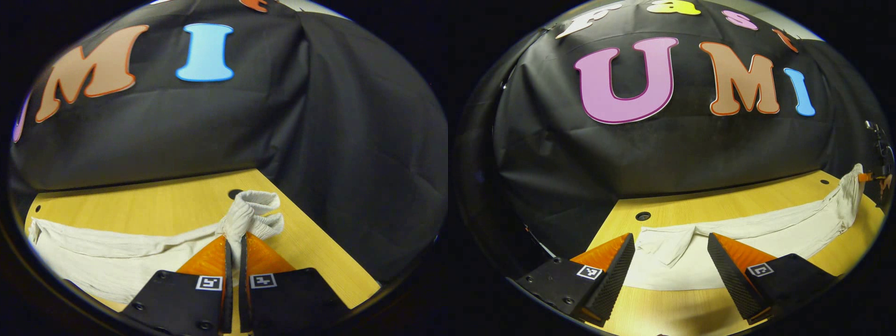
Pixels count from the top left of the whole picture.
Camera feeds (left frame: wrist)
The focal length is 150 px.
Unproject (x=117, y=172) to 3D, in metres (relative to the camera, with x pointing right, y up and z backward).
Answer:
(-0.330, -0.013, -0.378)

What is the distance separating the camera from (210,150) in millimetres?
472

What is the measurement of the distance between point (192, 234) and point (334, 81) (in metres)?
0.756

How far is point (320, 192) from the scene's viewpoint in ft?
1.743

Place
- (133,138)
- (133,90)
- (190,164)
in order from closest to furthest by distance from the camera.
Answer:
1. (133,90)
2. (133,138)
3. (190,164)

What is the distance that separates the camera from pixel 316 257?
0.221 m

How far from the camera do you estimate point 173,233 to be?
28.4cm

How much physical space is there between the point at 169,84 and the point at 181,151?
0.225 metres

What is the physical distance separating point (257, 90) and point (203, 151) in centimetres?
27.1

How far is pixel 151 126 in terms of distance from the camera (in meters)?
0.350

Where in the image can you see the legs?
(120, 257)

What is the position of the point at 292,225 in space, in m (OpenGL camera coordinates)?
(0.172, -0.163, -0.322)

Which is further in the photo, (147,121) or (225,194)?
(225,194)

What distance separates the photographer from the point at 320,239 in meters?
0.267

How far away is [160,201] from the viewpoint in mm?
397

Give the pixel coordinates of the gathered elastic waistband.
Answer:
[253, 212]

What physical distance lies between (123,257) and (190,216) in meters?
0.205

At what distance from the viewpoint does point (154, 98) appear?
0.306m

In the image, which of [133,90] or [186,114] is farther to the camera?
[186,114]
